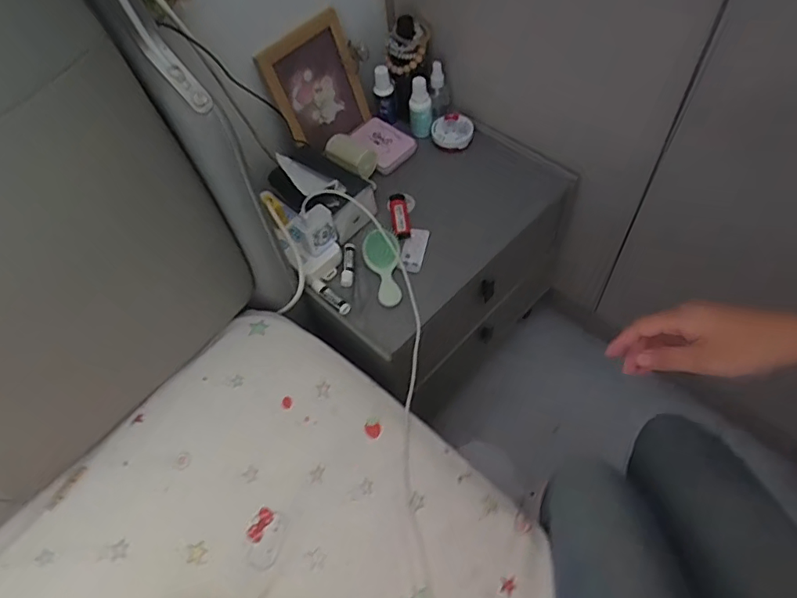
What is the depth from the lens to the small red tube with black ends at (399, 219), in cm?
84.8
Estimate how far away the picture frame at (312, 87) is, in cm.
86.0
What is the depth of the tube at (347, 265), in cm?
80.5
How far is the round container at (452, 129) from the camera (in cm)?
92.5
